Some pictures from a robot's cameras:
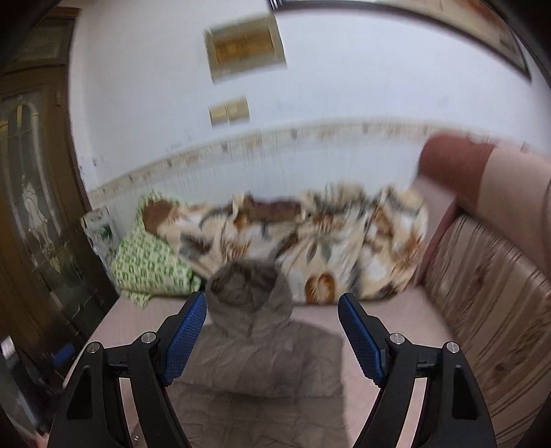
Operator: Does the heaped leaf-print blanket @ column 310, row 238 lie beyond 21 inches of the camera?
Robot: yep
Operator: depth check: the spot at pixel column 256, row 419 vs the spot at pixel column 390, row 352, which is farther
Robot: spot at pixel column 256, row 419
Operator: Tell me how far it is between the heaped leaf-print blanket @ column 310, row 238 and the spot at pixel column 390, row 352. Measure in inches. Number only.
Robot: 26.4
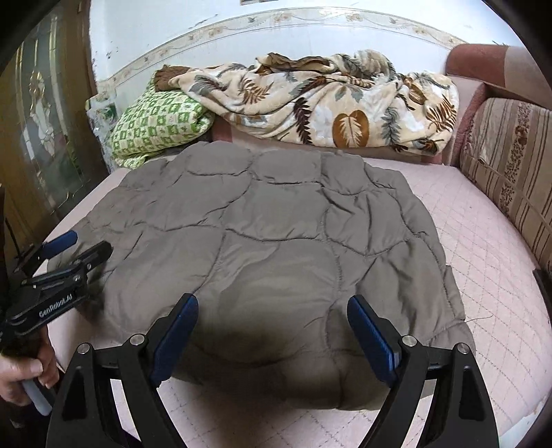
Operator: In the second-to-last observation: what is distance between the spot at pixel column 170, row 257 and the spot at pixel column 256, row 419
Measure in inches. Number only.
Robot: 24.2
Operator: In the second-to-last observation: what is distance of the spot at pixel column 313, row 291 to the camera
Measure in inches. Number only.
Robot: 27.2
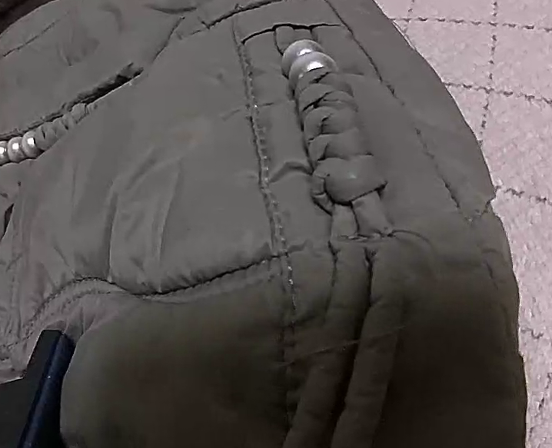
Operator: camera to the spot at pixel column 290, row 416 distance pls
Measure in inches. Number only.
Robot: 2.8
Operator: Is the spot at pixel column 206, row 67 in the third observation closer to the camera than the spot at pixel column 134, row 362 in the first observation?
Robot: nope
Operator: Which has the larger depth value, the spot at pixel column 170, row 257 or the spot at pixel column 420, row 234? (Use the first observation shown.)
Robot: spot at pixel column 170, row 257
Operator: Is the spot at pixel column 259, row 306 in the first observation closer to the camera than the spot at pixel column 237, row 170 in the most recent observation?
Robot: nope
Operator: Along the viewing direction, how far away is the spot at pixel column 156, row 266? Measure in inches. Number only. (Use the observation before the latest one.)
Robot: 6.1
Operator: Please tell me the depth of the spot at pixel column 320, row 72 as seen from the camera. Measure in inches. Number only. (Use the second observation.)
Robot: 21.0
